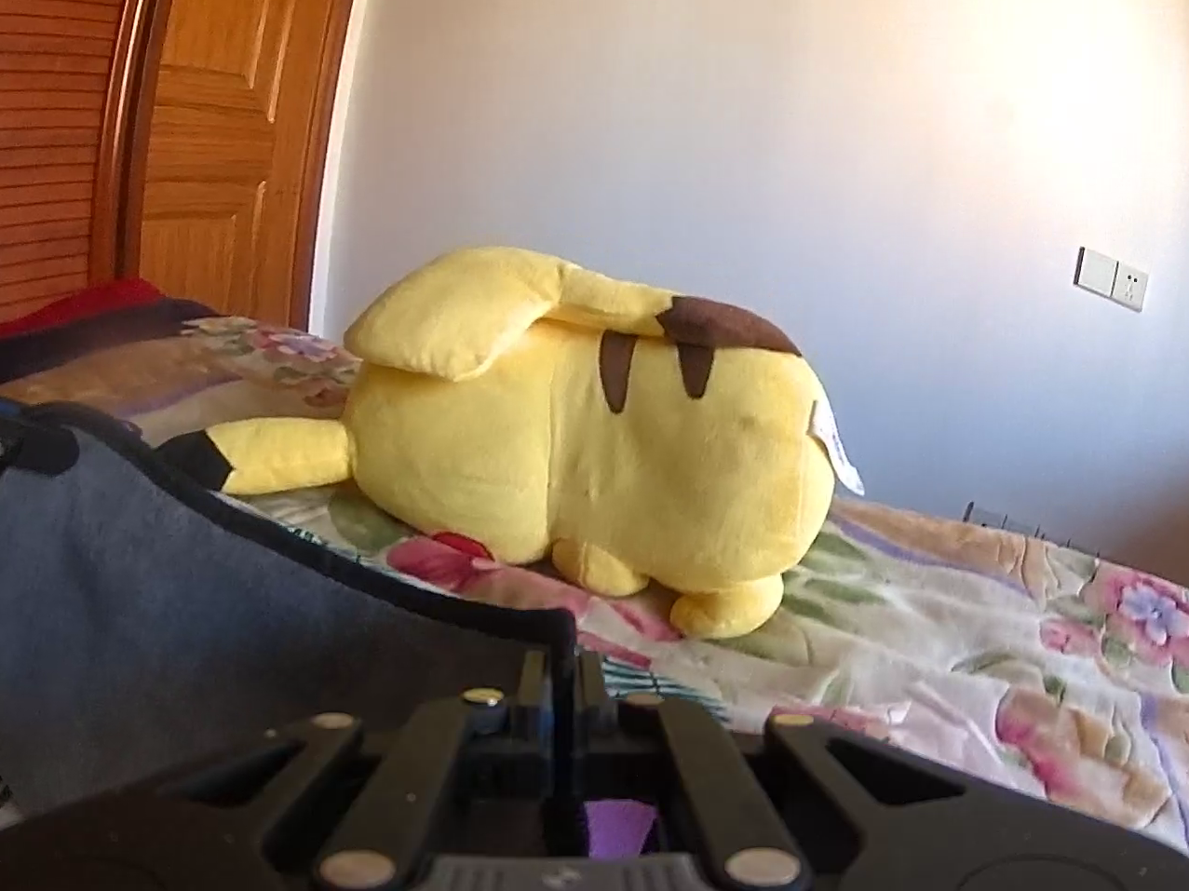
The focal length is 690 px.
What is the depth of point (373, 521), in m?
0.497
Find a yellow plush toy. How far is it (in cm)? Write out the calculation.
Location: (537, 405)
Endpoints: (487, 546), (575, 265)
Apparent span = √((575 - 487)² + (546 - 265)²) = 294 px
Real span ≈ 21.1 cm
Depth = focal length · real span / apparent span = 690 · 21.1 / 294 = 49.5 cm
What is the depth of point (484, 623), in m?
0.157
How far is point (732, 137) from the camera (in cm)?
124.6
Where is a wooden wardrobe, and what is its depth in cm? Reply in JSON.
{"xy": [60, 94], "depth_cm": 55.6}
